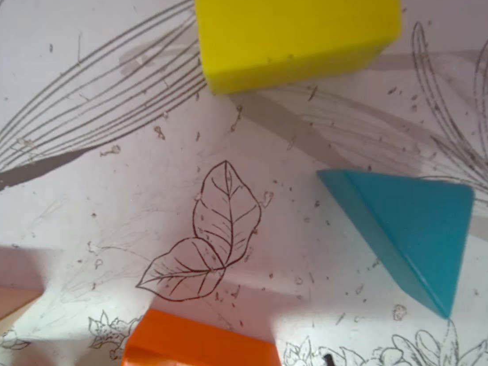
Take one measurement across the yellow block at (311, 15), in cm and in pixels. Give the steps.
Physical size ~ 6.1 cm
Edge pixels: (198, 30), (400, 5)
Size in pixels = sqrt((400 - 198)**2 + (30 - 5)**2) = 204 px
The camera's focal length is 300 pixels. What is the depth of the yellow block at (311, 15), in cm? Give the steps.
Depth = focal length * physical size / size in pixels = 300 * 6.1 / 204 = 9.0 cm
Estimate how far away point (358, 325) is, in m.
0.129
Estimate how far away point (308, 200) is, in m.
0.126
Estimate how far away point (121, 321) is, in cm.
14.1
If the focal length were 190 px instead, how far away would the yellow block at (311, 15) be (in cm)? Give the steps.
Depth = focal length * physical size / size in pixels = 190 * 6.1 / 204 = 5.7 cm
